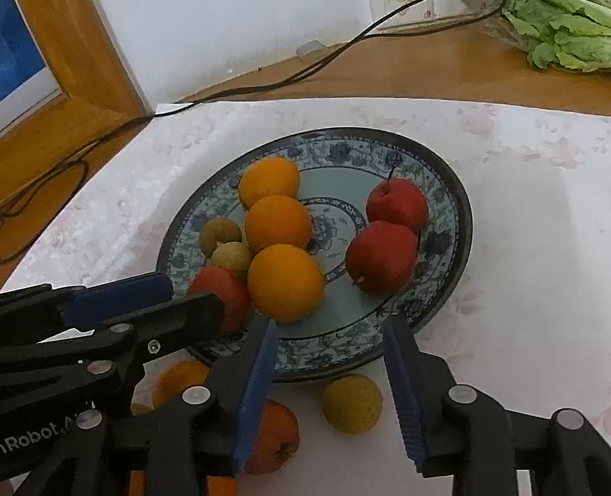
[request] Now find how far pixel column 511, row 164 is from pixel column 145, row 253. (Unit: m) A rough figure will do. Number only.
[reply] 0.25
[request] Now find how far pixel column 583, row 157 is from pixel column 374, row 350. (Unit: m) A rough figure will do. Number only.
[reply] 0.19
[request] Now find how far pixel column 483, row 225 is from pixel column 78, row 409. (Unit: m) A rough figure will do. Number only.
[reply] 0.19
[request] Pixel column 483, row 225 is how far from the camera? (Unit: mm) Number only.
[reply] 181
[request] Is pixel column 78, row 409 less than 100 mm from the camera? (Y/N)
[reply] Y
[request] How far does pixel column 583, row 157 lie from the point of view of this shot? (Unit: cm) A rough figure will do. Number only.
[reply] 19
